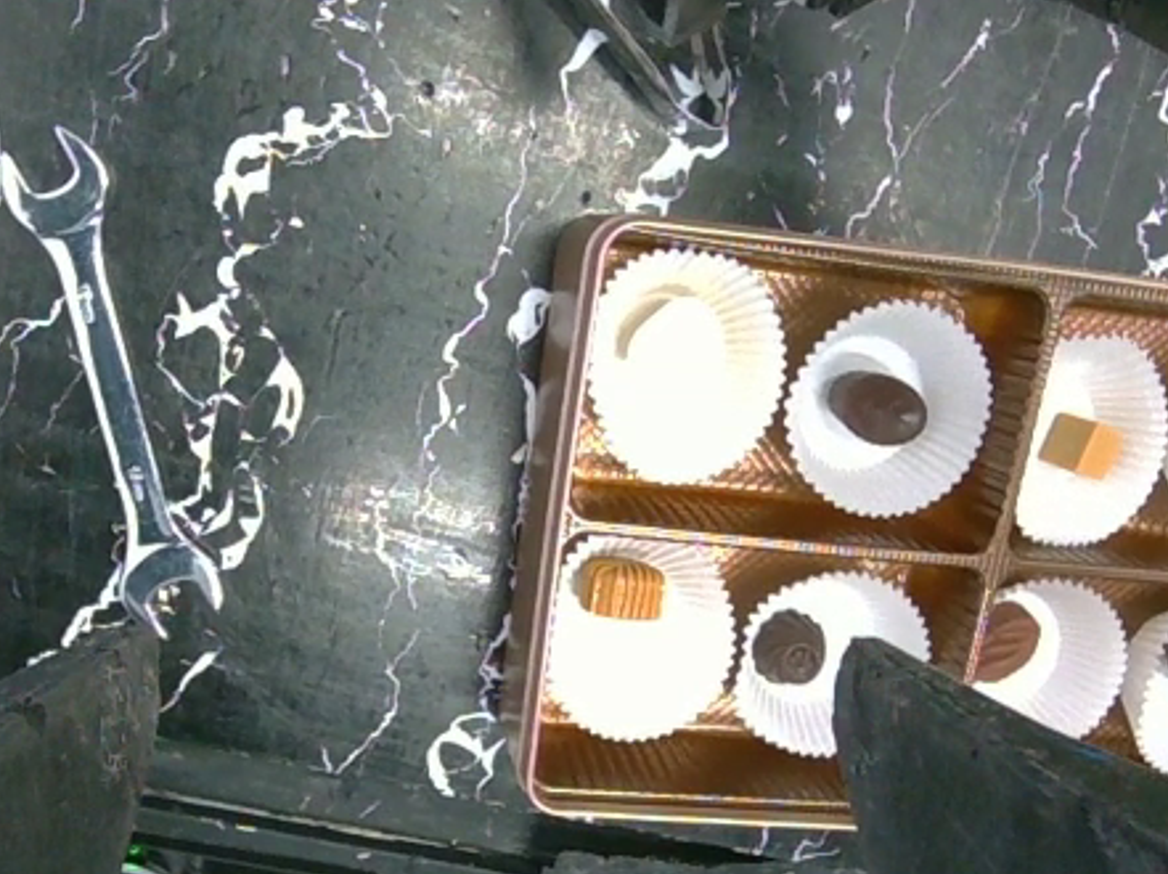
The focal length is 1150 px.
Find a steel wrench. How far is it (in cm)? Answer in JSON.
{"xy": [168, 562], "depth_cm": 40.5}
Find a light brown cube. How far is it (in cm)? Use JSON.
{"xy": [1079, 446], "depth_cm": 42.2}
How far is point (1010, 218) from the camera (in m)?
0.419
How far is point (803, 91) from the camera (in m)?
0.397
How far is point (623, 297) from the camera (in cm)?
37.3
